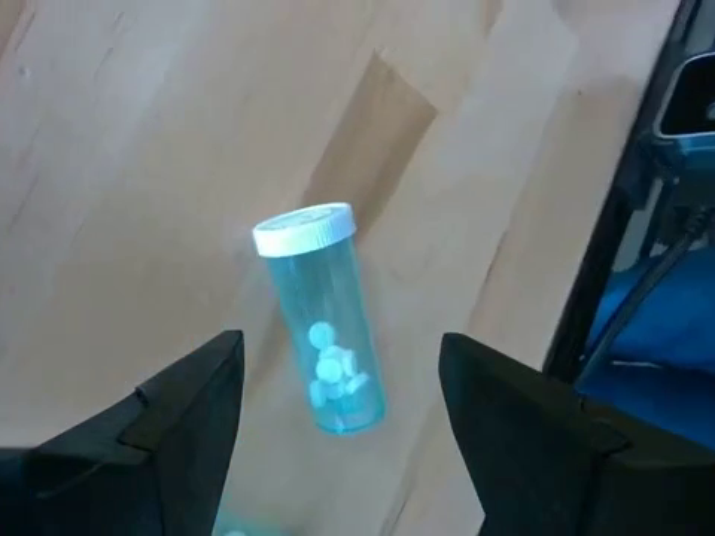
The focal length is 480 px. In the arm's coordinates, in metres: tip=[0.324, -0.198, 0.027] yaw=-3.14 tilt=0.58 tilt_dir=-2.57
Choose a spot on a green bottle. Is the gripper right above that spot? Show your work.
Green bottle: at (326, 326)
Spot straight below the gripper: (262, 324)
Error right in the image ≈ 0.013 m
Error up in the image ≈ 0.001 m
Image right, in the arm's axes = (cos(yaw), sin(yaw)) = (cos(-3.14), sin(-3.14)) = (-1.000, -0.002)
Image up, in the arm's axes = (-sin(yaw), cos(yaw)) = (0.002, -1.000)
Move = error right × image right + error up × image up = 0.013 × (-1.000, -0.002) + 0.001 × (0.002, -1.000) = (-0.013, -0.001) m
Target = tip + move = (0.324, -0.198) + (-0.013, -0.001) = (0.311, -0.199) m
Distance to move = √((-0.013)² + (-0.001)²) = 0.013 m
Lined up (within 0.02 m)? 0.013 < 0.02, so yes
